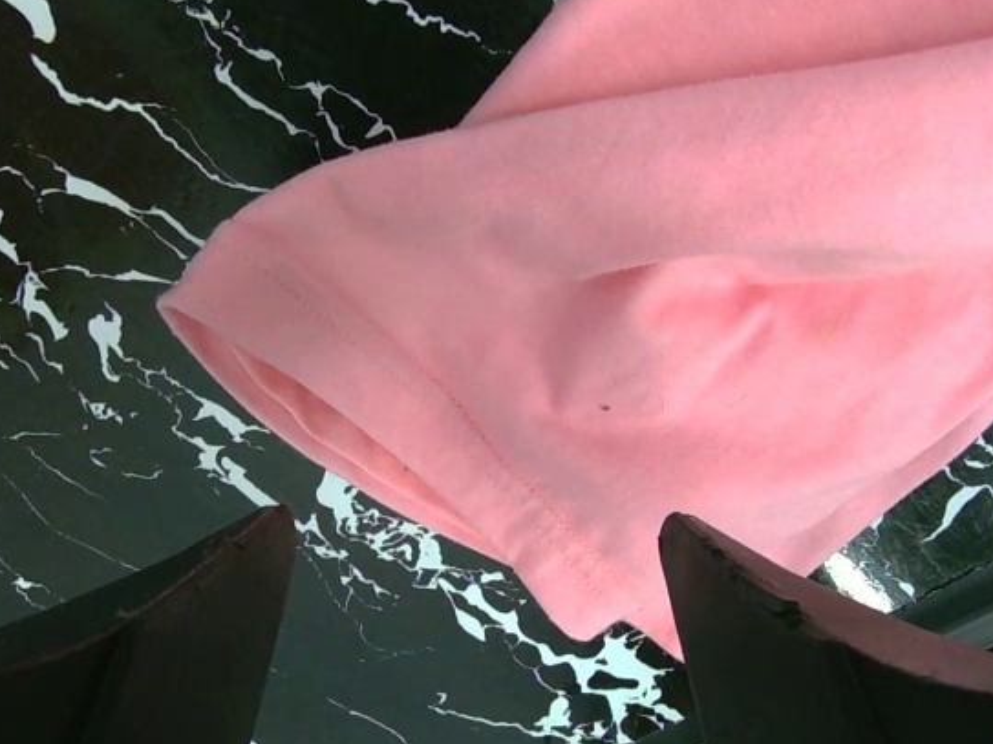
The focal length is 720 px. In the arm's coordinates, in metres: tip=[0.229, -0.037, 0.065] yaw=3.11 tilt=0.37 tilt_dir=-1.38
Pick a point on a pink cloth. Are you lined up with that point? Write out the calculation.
Pink cloth: at (730, 265)
Where the gripper would land: (493, 437)
Gap right in the picture ≈ 0.052 m
Gap up in the picture ≈ 0.048 m
Picture right, in the arm's axes = (cos(yaw), sin(yaw)) = (cos(3.11), sin(3.11)) = (-1.000, 0.032)
Picture up, in the arm's axes = (-sin(yaw), cos(yaw)) = (-0.032, -1.000)
Move = gap right × picture right + gap up × picture up = 0.052 × (-1.000, 0.032) + 0.048 × (-0.032, -1.000) = (-0.054, -0.046) m
Target = tip + move = (0.229, -0.037) + (-0.054, -0.046) = (0.175, -0.083) m
Length of the move = √((-0.054)² + (-0.046)²) = 0.071 m
Lined up (within 0.02 m)? 0.071 ≥ 0.02, so no
